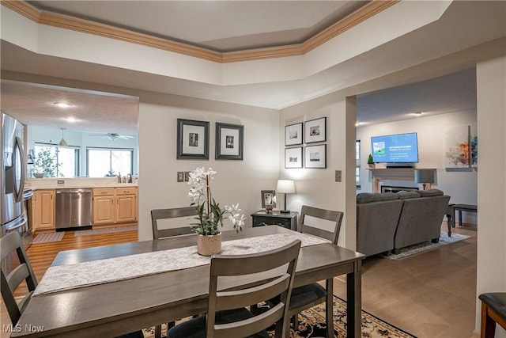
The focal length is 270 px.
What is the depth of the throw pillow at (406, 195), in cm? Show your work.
Opposite edges: (395, 194), (418, 192)
True span ~ 32.5 cm
Span in pixels = sqrt((418 - 395)**2 + (194 - 192)**2) = 23 px
Distance from the camera = focal length * true span / span in pixels = 270 * 32.5 / 23 = 381.5 cm
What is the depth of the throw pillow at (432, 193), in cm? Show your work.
Opposite edges: (419, 194), (443, 191)
True span ~ 36.1 cm
Span in pixels = sqrt((443 - 419)**2 + (194 - 191)**2) = 24 px
Distance from the camera = focal length * true span / span in pixels = 270 * 36.1 / 24 = 406.1 cm
